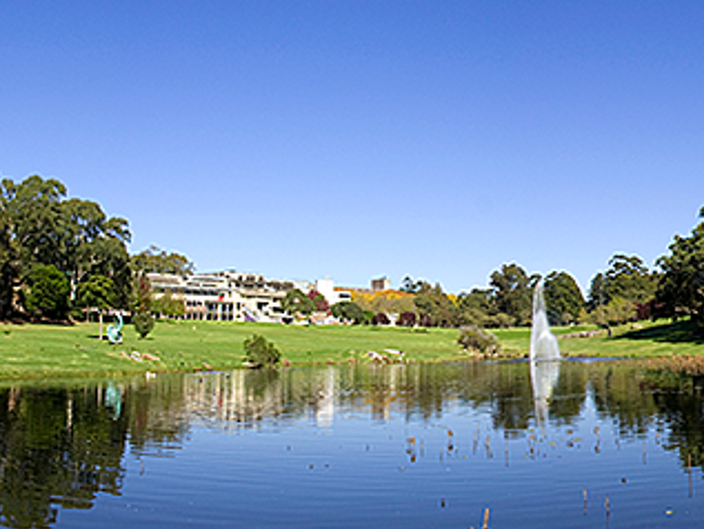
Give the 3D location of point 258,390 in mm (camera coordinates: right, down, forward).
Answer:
(-5135, 6923, 49539)

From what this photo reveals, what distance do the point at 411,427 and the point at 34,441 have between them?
13.4 meters

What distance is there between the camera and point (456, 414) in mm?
37880

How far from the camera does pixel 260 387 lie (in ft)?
168

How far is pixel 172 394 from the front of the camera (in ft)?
149

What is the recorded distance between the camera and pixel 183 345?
78824 mm

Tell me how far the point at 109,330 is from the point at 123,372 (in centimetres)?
1685

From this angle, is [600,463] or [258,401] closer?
[600,463]

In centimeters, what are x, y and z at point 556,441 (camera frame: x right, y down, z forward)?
(660, 570, 2881)

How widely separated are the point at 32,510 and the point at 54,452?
7.68 meters

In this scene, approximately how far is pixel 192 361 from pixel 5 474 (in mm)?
46692

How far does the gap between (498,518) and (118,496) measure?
26.5ft

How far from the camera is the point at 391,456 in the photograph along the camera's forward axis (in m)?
26.3

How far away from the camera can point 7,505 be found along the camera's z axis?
59.1 ft

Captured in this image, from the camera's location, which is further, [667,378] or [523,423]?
[667,378]

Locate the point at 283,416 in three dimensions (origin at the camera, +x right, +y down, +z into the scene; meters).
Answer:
(-2.79, 6.19, 36.51)

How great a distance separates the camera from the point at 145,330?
72774 millimetres

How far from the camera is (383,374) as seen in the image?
220 feet

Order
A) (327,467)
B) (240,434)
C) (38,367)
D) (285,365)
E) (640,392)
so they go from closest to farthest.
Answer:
1. (327,467)
2. (240,434)
3. (640,392)
4. (38,367)
5. (285,365)

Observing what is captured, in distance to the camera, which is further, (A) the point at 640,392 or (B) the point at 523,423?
(A) the point at 640,392

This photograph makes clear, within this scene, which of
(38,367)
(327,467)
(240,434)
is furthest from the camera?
(38,367)

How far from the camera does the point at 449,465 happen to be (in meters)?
24.6

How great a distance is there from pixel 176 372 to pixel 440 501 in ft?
148
